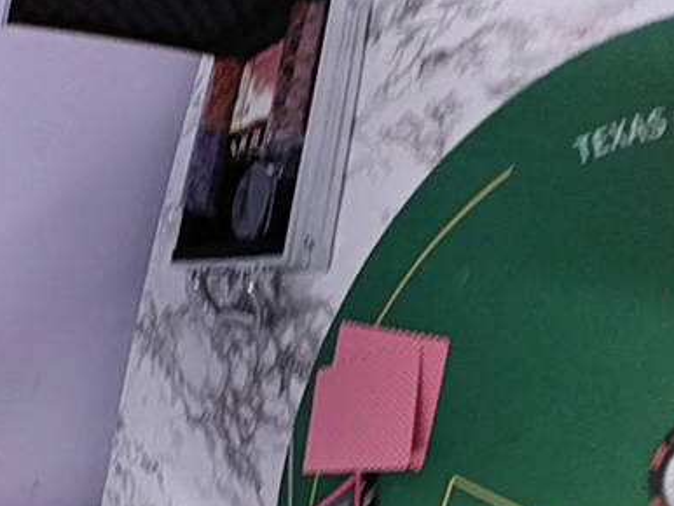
Question: how far away is the surface at (512, 412) from the camera in this shot
(Unit: inches)
Answer: 9.4

Question: How far from the surface at (512, 412) is the surface at (287, 191) (inches)?
Answer: 8.9

Question: More than 4 in between the camera and the surface at (533, 82)?
Answer: Yep.

Question: Give me the direct distance from the surface at (147, 346) to the surface at (533, 82). (Unit: inches)
Answer: 19.9

Question: The surface at (327, 168) and the surface at (372, 363): which of them is farther from the lens?
Answer: surface at (327, 168)

Question: What is the direct line distance between the surface at (327, 168) and the surface at (224, 505) (inches)?
Answer: 10.1

Question: The surface at (287, 191) is how far from the camera (inches)?
Answer: 16.0

Question: I want to know how far the surface at (224, 505) is from the camera. (Unit: inches)
Answer: 16.5

